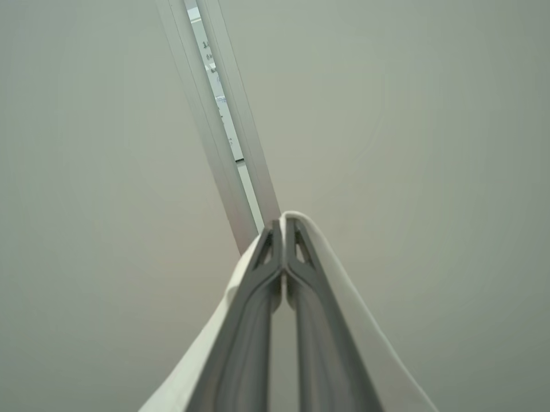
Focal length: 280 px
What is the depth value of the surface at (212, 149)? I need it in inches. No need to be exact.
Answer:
17in
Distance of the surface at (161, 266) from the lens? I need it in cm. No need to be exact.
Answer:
48cm
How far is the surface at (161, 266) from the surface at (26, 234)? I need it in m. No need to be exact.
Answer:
0.25m
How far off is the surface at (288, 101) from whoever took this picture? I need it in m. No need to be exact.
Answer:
0.42m
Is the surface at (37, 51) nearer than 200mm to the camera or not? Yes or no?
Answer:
no
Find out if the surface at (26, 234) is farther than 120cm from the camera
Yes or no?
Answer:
no
